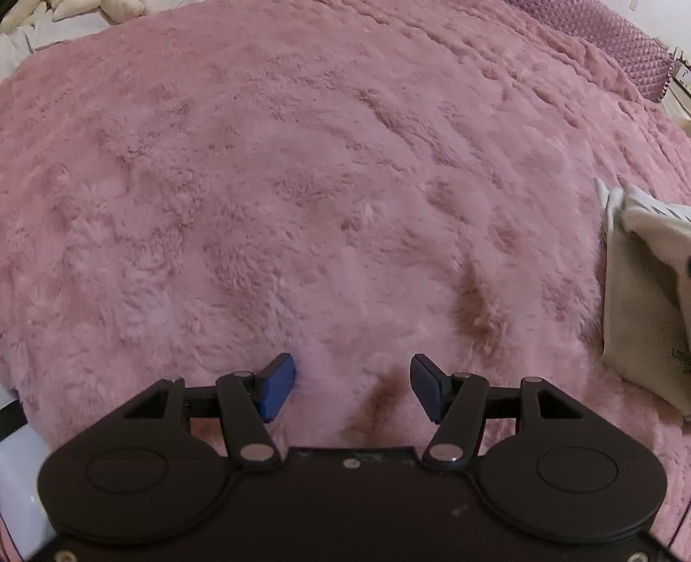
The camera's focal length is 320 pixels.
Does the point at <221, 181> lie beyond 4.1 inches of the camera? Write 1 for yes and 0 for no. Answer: 1
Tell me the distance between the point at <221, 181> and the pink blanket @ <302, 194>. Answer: about 2.5 inches
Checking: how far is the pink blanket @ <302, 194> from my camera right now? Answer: about 8.7 inches
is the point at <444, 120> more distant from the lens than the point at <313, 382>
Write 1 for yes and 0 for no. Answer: 1
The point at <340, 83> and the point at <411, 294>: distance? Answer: about 10.7 inches
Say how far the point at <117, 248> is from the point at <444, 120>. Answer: about 13.2 inches
